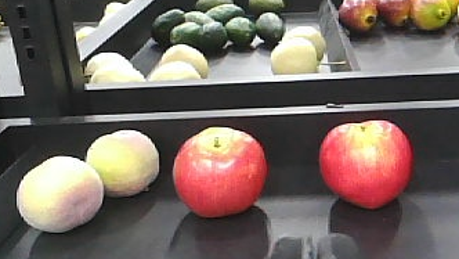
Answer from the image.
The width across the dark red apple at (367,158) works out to 0.097 meters.
